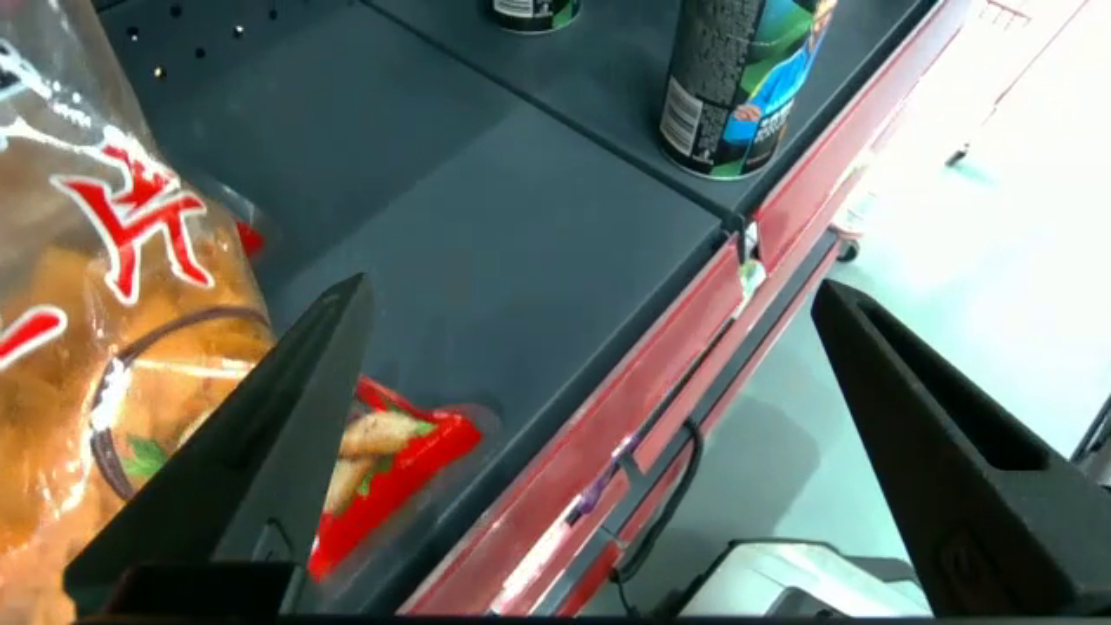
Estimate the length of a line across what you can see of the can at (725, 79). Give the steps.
True size ≈ 5.9 cm
Edges: (669, 68), (795, 94)
Apparent size = √((795 − 669)² + (94 − 68)²) = 129 px
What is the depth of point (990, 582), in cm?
7.8
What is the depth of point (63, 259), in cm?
16.2
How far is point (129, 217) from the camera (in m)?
0.172
